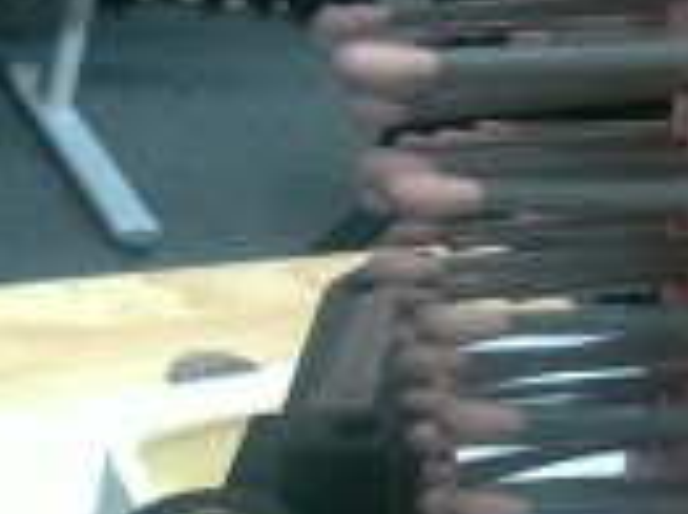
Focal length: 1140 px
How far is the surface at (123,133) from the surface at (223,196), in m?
Approximately 0.21 m
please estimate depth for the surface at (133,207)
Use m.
Approximately 1.69 m
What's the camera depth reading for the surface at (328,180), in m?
Approximately 2.00 m
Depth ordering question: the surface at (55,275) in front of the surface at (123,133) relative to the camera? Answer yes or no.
Yes
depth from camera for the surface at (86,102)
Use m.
Approximately 1.95 m
